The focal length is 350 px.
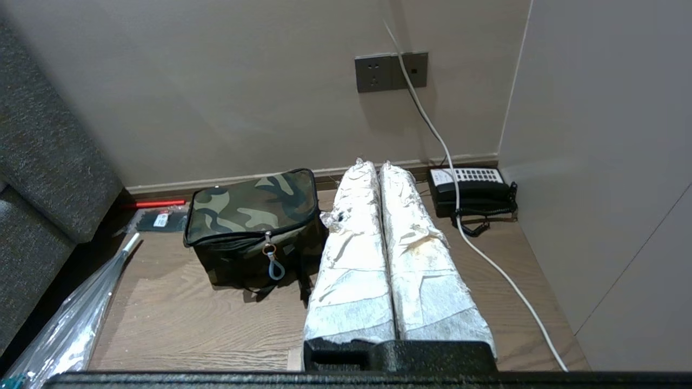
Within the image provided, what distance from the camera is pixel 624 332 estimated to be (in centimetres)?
57.0

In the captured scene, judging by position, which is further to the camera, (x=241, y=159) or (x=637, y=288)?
(x=241, y=159)

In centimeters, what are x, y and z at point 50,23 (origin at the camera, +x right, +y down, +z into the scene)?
(-65.4, -38.9, 76.2)

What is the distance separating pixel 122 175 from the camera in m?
1.065

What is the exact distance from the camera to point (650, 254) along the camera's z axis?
1.657 ft

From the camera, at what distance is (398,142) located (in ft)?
3.284

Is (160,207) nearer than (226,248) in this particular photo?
No

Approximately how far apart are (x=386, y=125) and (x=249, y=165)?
0.425 metres

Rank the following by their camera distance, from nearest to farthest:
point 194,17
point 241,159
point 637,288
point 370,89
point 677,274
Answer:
point 677,274, point 637,288, point 194,17, point 370,89, point 241,159

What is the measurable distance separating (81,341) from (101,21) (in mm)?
724

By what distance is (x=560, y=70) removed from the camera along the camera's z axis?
67.7 centimetres

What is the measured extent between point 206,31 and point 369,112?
43.4 centimetres

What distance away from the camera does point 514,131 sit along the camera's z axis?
0.906 meters

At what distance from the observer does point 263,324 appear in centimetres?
79.8

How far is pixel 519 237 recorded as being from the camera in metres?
0.889

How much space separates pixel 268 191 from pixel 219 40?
0.368 m

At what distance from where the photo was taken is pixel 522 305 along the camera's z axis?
765mm

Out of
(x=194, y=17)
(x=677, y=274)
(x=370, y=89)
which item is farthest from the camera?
(x=370, y=89)

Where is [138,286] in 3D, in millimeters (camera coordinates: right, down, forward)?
(-546, 230, 910)

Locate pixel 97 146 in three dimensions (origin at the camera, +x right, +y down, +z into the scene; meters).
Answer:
(-0.709, -0.149, 0.982)

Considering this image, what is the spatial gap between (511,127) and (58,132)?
113.9 cm

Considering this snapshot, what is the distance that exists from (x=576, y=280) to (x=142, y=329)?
96.2cm

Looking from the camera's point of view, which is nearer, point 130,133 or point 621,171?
point 621,171
